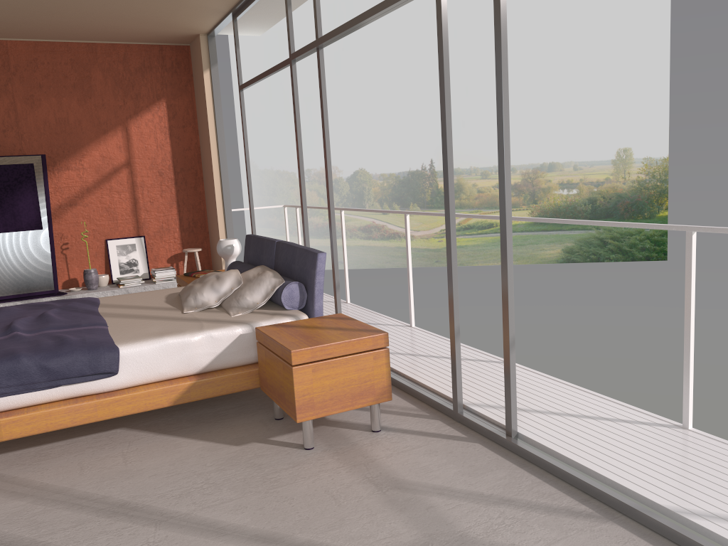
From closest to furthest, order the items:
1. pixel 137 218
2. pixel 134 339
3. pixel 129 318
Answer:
1. pixel 134 339
2. pixel 129 318
3. pixel 137 218

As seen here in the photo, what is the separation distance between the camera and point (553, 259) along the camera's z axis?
76.6ft

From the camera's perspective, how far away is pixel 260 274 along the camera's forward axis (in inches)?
172

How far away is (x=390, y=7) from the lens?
369 centimetres

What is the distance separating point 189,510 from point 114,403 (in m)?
0.95

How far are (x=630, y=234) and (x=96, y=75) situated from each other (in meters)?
19.8

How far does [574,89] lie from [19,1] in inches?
786

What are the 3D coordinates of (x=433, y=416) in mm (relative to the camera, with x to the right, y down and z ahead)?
(405, 837, 3685)

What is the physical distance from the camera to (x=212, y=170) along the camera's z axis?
7.66 metres

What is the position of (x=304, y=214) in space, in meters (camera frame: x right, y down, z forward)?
(-0.50, -0.50, 5.36)

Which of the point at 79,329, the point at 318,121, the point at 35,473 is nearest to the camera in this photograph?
the point at 35,473

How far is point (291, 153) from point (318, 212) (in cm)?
254

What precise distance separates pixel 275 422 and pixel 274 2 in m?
4.42

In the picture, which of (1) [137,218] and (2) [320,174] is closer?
(1) [137,218]

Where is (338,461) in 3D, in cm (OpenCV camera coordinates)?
(-13, 95, 319)

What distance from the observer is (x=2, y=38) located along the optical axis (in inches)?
277

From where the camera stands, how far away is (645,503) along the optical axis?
253cm

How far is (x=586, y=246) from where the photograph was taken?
23.0 meters

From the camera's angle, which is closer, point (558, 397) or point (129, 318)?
point (558, 397)

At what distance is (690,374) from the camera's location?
3.07 m

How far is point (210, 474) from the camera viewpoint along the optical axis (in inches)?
123

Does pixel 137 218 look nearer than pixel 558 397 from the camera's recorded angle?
No

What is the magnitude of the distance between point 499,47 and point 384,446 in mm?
2065
